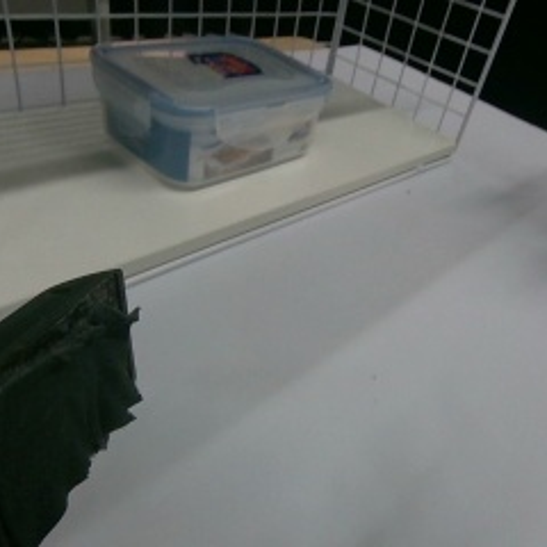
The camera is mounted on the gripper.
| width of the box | 125 millimetres. |
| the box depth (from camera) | 249 millimetres. |
